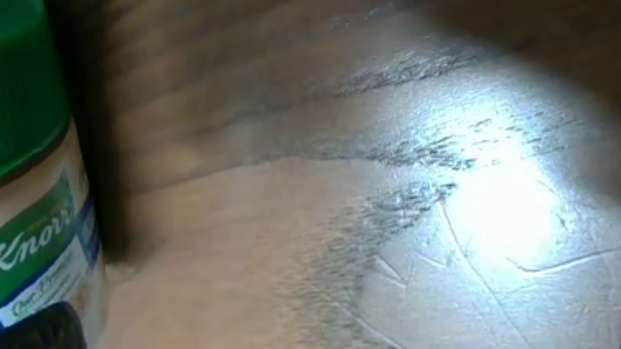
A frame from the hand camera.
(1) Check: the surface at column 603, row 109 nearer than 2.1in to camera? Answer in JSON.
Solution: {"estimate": false}
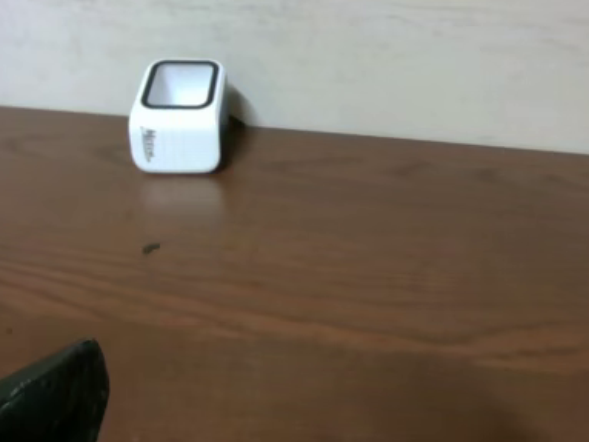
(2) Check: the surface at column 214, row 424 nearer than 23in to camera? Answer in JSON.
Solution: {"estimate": true}
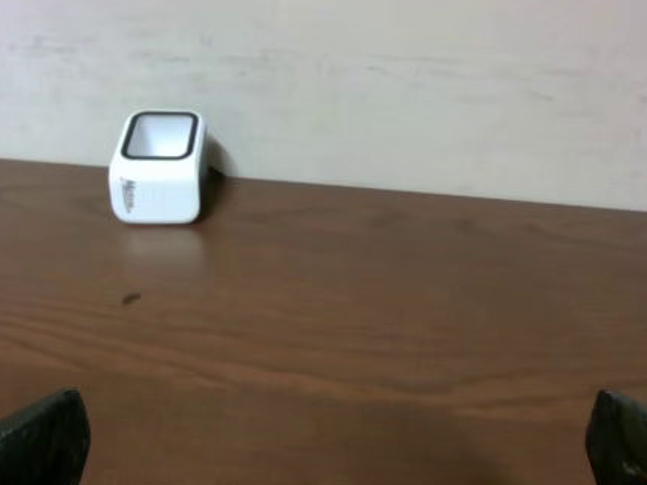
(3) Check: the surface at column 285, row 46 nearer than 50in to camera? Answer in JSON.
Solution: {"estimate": true}
